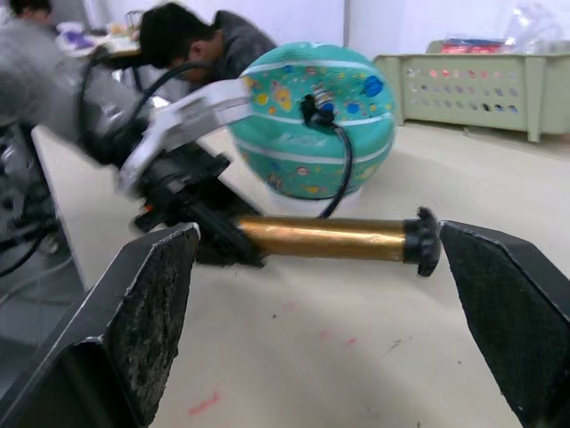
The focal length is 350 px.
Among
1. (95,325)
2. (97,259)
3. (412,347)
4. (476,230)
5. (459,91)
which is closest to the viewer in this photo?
(95,325)

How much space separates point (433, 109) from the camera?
0.562 metres

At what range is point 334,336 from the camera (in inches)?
8.94

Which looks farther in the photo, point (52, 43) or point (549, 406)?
point (52, 43)

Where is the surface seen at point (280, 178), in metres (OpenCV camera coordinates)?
(-0.005, -0.033, 0.356)

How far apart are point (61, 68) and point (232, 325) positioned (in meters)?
0.212

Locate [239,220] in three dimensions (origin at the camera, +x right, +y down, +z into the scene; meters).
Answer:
(-0.035, 0.007, 0.266)

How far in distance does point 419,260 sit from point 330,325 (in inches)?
2.96

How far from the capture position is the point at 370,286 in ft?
0.858

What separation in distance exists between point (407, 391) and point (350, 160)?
19.3 cm

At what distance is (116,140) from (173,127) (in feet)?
0.182

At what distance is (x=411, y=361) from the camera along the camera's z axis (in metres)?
0.209

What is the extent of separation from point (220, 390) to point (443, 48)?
29.26 inches

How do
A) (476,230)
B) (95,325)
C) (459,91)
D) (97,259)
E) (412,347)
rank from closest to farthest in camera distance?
1. (95,325)
2. (476,230)
3. (412,347)
4. (97,259)
5. (459,91)

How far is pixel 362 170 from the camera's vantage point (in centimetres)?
33.1

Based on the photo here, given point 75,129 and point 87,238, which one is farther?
point 87,238

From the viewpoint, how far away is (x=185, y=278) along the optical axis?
0.092 m

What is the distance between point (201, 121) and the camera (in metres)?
0.225

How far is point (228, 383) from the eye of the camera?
7.95 inches

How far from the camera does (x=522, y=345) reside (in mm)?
68

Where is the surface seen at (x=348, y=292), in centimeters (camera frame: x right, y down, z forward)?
(4.7, 6.0, 25.7)

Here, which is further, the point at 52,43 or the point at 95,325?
the point at 52,43

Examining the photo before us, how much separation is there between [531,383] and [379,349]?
161 millimetres
